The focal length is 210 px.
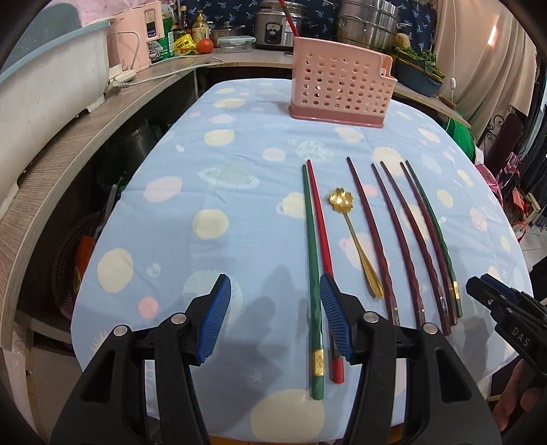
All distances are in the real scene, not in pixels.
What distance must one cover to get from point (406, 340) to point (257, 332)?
105 millimetres

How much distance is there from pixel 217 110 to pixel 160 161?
0.543 feet

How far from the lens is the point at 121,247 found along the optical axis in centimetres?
17.0

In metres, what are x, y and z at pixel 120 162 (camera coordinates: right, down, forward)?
(-0.399, -0.154, 0.422)

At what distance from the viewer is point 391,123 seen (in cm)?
36.2

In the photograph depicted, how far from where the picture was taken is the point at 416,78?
540 mm

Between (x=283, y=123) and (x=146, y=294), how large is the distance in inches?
11.90

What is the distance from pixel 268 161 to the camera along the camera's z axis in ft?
0.825

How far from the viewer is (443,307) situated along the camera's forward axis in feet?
0.463

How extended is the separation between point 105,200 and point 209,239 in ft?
1.448

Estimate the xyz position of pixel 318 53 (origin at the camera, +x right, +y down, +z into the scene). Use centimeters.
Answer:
(6.7, -25.2, 23.5)

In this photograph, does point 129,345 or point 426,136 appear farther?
point 426,136

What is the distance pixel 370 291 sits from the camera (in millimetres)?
159

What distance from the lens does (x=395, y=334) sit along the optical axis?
6.2 cm

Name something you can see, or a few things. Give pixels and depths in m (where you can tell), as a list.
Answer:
- blue spotted cloth [239,178]: 0.232 m
- wooden counter [85,137]
- gold flower-bowled spoon [355,236]: 0.192 m
- pink perforated utensil holder [338,92]: 0.289 m
- red chopstick [319,219]: 0.200 m
- green chopstick [311,261]: 0.174 m

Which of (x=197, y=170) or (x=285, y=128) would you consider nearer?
(x=197, y=170)

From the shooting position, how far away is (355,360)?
0.063 m

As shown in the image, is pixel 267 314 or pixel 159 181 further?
pixel 159 181
